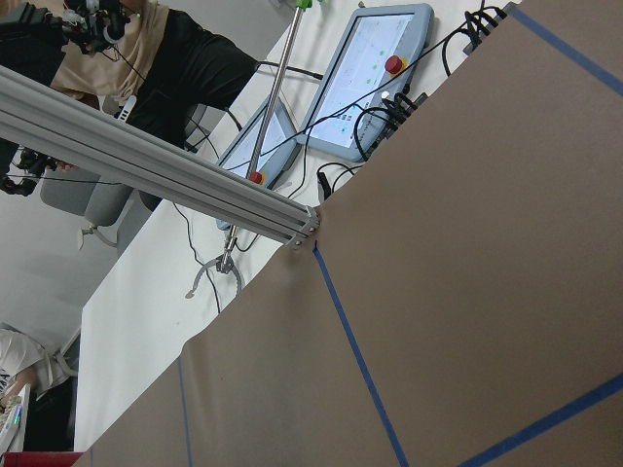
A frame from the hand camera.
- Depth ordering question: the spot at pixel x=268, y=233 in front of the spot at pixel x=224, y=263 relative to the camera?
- Yes
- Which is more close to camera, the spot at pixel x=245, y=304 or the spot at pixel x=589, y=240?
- The spot at pixel x=589, y=240
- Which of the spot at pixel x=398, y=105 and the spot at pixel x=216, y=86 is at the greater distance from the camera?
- The spot at pixel x=216, y=86
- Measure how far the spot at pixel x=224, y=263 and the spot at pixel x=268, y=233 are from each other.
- Approx. 0.36 metres
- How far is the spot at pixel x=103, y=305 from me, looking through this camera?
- Approx. 1.56 metres
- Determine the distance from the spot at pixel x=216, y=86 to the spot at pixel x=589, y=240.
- Approx. 1.36 metres
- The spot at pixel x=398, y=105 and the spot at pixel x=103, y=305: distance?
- Approx. 1.30 metres
